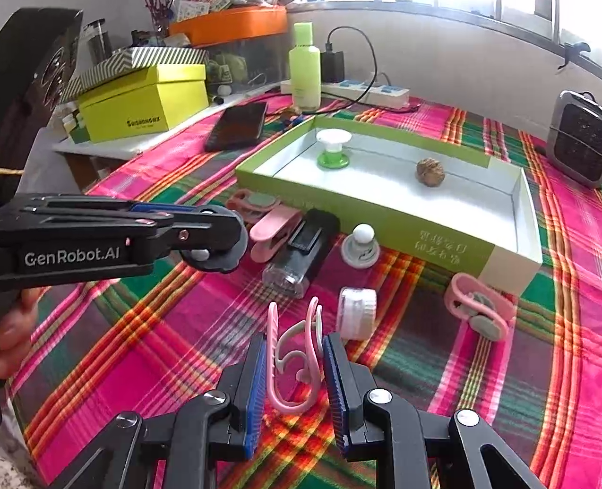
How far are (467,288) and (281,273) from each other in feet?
0.38

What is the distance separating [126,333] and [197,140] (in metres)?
0.32

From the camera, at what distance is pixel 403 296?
17.3 centimetres

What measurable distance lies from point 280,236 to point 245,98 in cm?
49.6

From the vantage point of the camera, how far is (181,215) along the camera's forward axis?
5.12 inches

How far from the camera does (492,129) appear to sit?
0.40m

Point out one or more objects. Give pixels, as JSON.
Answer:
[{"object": "pink plastic clip", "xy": [295, 357]}]

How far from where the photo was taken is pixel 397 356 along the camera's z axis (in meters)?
0.14

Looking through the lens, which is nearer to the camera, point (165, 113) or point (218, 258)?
point (218, 258)

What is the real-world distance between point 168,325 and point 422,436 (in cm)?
16.1

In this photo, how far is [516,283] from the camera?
155mm

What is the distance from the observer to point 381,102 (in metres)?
0.46

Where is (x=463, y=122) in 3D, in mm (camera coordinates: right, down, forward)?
(280, -216, 416)

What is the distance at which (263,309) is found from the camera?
174 mm

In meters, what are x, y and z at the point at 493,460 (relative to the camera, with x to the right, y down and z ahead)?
(0.049, 0.052, 0.045)

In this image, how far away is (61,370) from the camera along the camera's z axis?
13.9 centimetres

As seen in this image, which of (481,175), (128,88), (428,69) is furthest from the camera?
(428,69)

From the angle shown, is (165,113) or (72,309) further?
(165,113)
